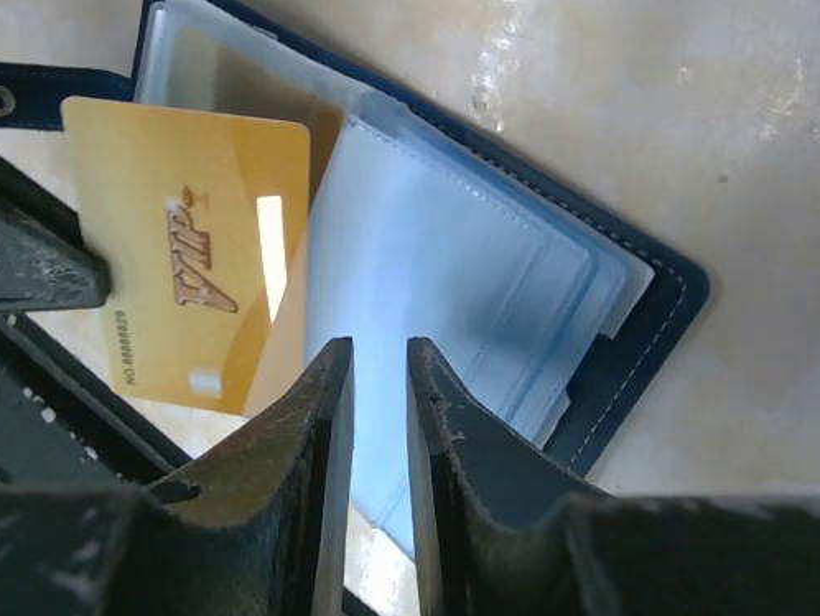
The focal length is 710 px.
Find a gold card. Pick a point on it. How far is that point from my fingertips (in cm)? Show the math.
Where the fingertips would meet: at (380, 352), depth ≈ 14.9 cm
Gold card: at (191, 178), depth ≈ 15.6 cm
Forward = object depth - fingertip depth = 15.6 - 14.9 = 0.7 cm
Right of the fingertips ≈ -4.2 cm
Down from the fingertips ≈ -3.7 cm
Distance = √(forward² + right² + down²) = √(0.7² + (-4.2)² + (-3.7)²) = 5.6 cm
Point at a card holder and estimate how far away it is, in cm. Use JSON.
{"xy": [623, 359], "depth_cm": 13.8}
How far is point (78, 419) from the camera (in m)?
0.301
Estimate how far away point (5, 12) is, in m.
0.268
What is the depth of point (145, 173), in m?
0.157
